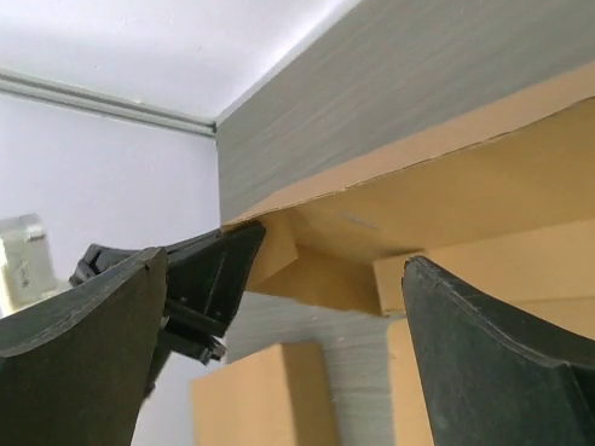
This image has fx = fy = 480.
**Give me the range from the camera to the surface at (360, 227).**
I'd estimate 386 millimeters.

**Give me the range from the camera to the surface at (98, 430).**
I'd estimate 101 millimeters.

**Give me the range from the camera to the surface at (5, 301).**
I'd estimate 249 millimeters.

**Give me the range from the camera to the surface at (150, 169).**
I'd estimate 869 millimeters.

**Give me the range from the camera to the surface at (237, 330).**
I'd estimate 766 millimeters.

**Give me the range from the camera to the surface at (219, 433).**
I'd estimate 658 millimeters.

